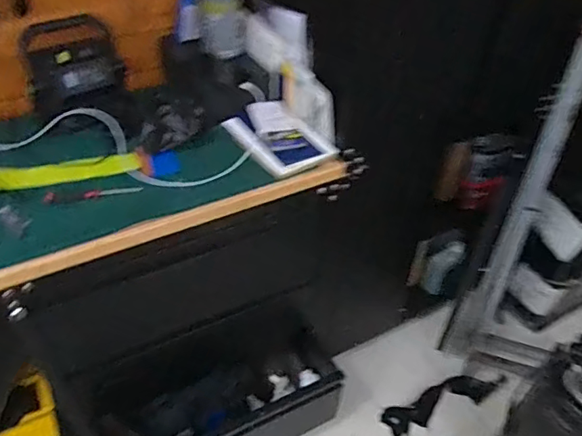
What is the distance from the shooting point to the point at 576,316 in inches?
74.62

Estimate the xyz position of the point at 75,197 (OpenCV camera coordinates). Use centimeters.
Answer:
(-39.7, -3.8, 96.7)

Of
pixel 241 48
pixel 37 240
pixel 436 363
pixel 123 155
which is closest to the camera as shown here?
pixel 37 240

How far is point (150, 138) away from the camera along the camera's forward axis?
41.60 inches

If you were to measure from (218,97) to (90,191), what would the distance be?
0.399 metres

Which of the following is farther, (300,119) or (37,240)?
(300,119)

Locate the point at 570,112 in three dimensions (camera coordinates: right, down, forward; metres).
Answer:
(0.647, -0.243, 1.215)

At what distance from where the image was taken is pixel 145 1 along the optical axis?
3.943ft

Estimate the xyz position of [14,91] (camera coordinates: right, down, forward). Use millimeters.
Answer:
(-595, -271, 1143)

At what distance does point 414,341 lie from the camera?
5.594 feet

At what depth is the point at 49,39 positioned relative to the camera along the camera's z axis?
1.060 metres

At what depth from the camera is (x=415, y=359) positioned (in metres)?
1.656

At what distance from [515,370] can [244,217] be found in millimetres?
1019

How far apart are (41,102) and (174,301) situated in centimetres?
51.5

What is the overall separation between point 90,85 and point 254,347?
0.757 meters

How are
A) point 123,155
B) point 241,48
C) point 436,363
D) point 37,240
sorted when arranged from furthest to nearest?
point 436,363, point 241,48, point 123,155, point 37,240

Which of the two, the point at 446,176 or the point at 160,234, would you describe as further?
the point at 446,176

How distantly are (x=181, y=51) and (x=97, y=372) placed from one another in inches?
30.20

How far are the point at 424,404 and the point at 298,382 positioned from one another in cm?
42.0

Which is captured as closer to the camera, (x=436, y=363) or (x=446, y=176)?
(x=446, y=176)

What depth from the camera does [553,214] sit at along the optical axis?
4.795ft

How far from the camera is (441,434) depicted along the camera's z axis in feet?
4.978

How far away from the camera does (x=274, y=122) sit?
1106 millimetres
